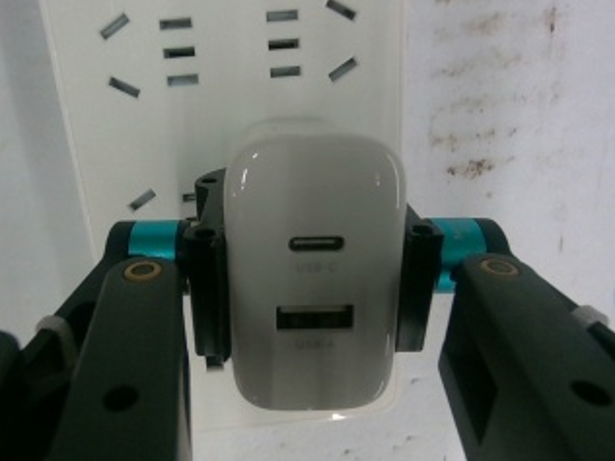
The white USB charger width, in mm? approximately 31 mm
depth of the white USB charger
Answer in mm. approximately 77 mm
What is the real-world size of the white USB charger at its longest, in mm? approximately 54 mm
